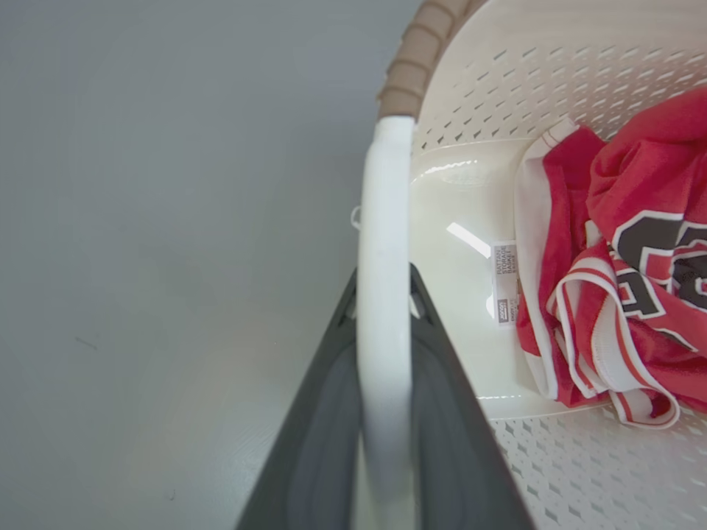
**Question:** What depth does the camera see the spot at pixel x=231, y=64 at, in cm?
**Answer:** About 24.9 cm from the camera.

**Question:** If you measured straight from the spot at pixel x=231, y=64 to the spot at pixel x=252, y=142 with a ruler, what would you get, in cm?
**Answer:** About 5.8 cm apart.

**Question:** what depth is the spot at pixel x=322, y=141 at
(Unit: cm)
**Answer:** Depth: 25.0 cm.

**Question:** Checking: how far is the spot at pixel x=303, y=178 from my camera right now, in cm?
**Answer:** Estimated at 25.1 cm.

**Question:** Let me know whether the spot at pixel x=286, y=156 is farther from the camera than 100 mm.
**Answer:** yes

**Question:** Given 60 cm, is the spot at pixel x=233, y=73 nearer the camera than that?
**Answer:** yes

